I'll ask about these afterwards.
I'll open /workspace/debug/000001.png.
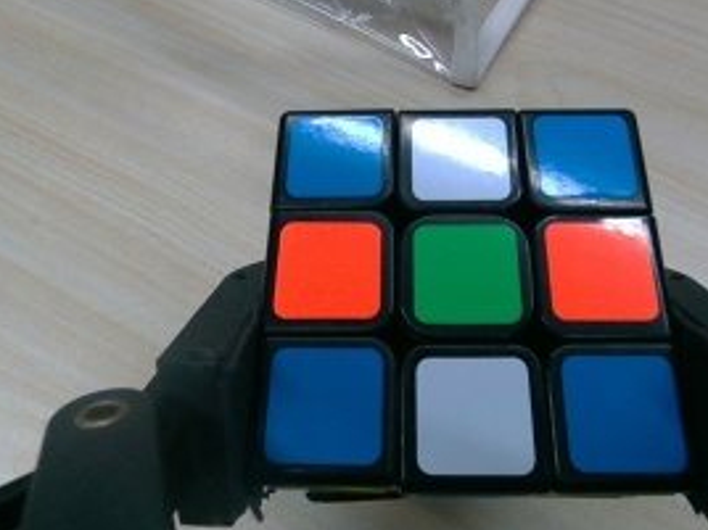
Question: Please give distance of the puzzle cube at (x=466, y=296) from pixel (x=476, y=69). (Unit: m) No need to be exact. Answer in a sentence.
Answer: The segment joining the puzzle cube at (x=466, y=296) and pixel (x=476, y=69) has a length of 0.14 m.

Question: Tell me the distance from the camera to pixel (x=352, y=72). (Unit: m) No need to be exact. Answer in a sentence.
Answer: Along the camera's viewing axis, pixel (x=352, y=72) is 0.21 m out.

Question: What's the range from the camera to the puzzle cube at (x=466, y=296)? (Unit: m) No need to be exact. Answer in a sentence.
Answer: The photo places the puzzle cube at (x=466, y=296) at a depth of 0.08 m.

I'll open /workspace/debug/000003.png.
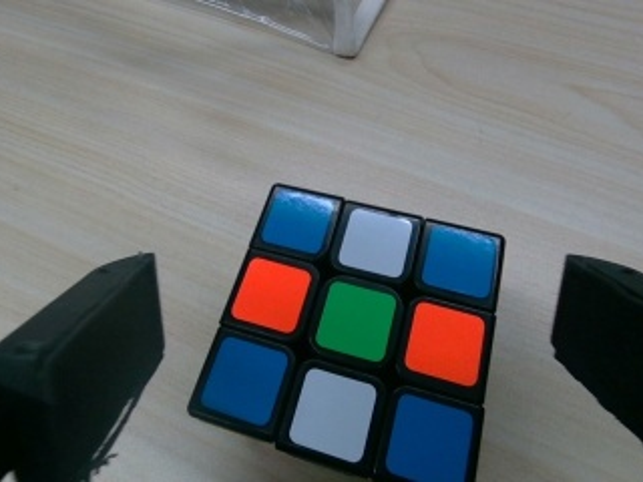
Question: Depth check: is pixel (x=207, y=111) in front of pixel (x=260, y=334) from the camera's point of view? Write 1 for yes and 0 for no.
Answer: 0

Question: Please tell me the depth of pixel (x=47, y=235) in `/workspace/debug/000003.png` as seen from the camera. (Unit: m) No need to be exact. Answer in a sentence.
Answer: The photo places pixel (x=47, y=235) in `/workspace/debug/000003.png` at a depth of 0.17 m.

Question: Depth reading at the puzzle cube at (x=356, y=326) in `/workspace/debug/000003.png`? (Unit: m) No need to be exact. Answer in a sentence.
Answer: In camera coordinates, the puzzle cube at (x=356, y=326) in `/workspace/debug/000003.png` has a depth of 0.09 m.

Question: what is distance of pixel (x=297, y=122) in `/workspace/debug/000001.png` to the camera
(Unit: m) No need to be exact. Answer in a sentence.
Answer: The depth of pixel (x=297, y=122) in `/workspace/debug/000001.png` is 0.10 m.

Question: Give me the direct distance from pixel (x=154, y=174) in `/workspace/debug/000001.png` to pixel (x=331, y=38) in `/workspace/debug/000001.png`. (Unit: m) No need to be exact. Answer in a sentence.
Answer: The 3D distance between pixel (x=154, y=174) in `/workspace/debug/000001.png` and pixel (x=331, y=38) in `/workspace/debug/000001.png` comes to 0.08 m.

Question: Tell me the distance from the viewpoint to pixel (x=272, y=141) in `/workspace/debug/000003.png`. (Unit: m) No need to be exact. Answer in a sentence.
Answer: The z-distance from the camera to pixel (x=272, y=141) in `/workspace/debug/000003.png` is 0.18 m.

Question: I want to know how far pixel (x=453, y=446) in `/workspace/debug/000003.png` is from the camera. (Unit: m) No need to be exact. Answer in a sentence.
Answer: In camera coordinates, pixel (x=453, y=446) in `/workspace/debug/000003.png` has a depth of 0.08 m.

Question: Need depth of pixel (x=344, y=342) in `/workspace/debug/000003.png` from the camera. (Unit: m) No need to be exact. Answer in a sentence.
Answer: Pixel (x=344, y=342) in `/workspace/debug/000003.png` lies at roughly 0.09 m from the camera.

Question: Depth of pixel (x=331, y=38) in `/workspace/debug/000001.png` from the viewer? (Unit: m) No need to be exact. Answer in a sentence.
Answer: The estimated depth of pixel (x=331, y=38) in `/workspace/debug/000001.png` from the camera is 0.22 m.

